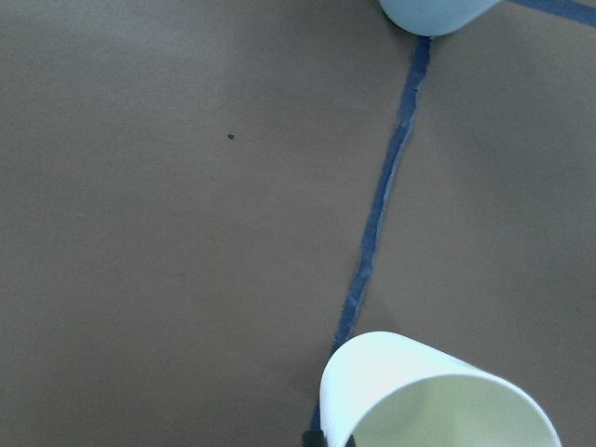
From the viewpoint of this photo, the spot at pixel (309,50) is 0.224 metres away.
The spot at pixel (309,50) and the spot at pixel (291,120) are 0.037 metres apart.
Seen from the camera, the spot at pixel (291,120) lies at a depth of 0.224 metres.
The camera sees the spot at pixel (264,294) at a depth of 0.224 metres.
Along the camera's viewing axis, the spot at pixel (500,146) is 0.229 metres out.
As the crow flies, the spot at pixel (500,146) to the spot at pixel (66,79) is 0.226 metres.
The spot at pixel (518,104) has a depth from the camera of 0.229 metres.
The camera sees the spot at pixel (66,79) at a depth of 0.217 metres.
